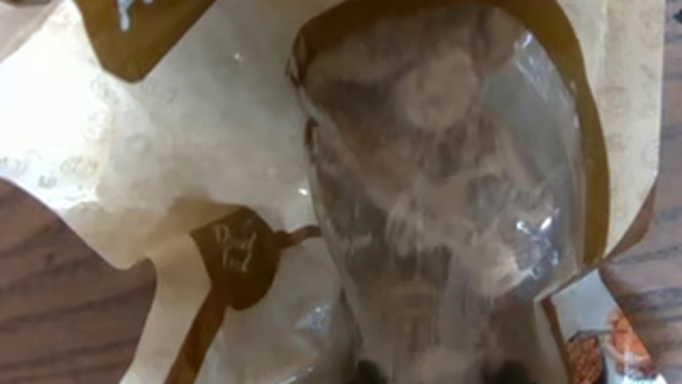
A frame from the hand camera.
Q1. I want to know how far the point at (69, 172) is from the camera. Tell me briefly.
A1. Relative to the camera, the point at (69, 172) sits at a depth of 0.133 m.

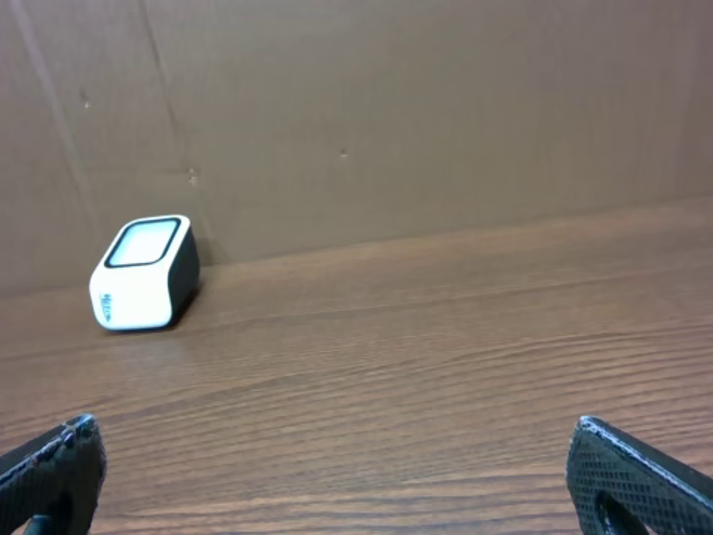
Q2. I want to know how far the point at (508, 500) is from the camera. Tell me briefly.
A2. Relative to the camera, the point at (508, 500) sits at a depth of 0.280 m.

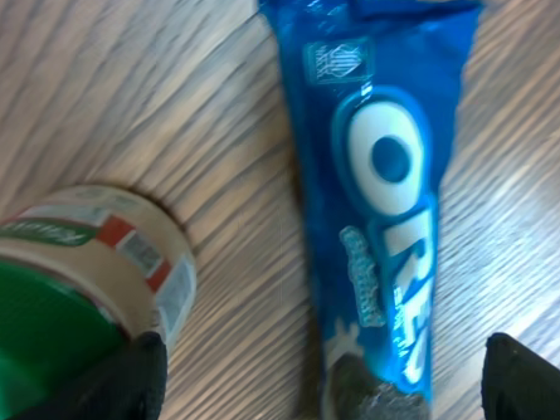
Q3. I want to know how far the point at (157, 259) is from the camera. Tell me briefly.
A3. Relative to the camera, the point at (157, 259) sits at a depth of 0.126 m.

